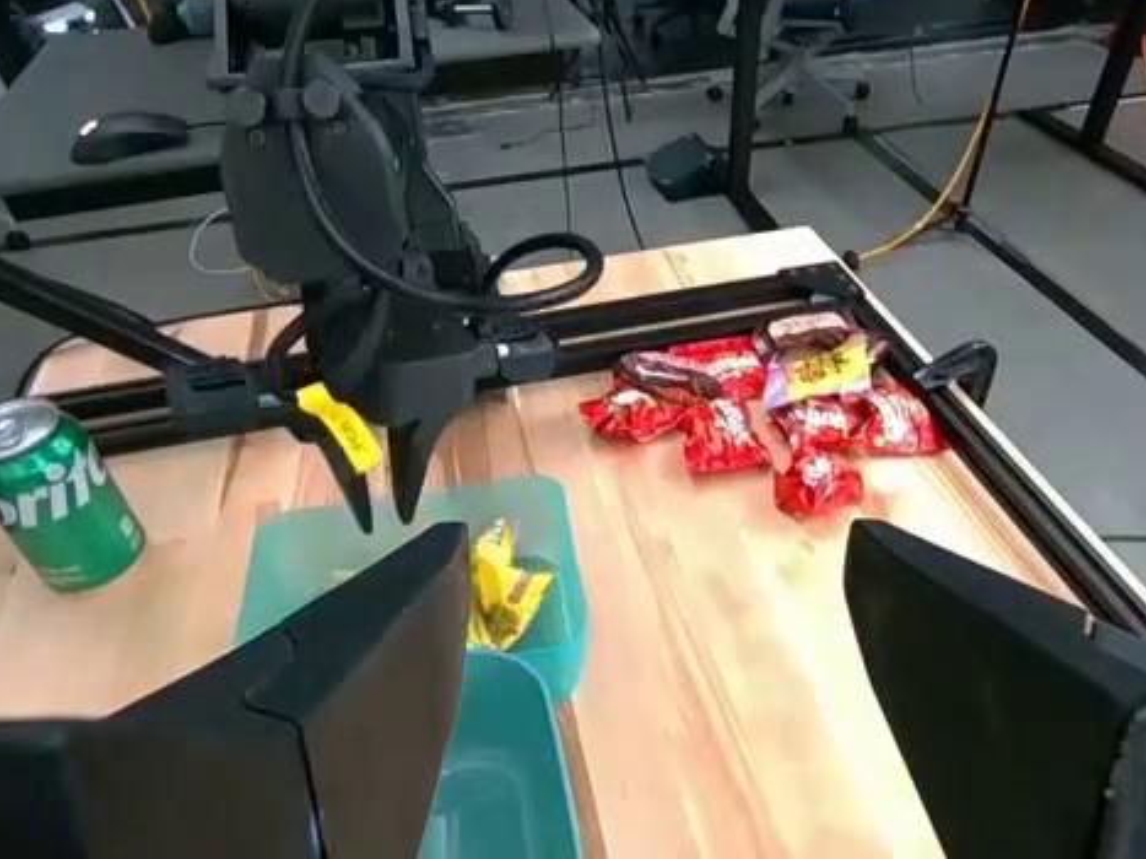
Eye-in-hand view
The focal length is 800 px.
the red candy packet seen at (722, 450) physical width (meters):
0.05
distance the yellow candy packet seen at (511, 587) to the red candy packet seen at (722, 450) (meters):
0.20
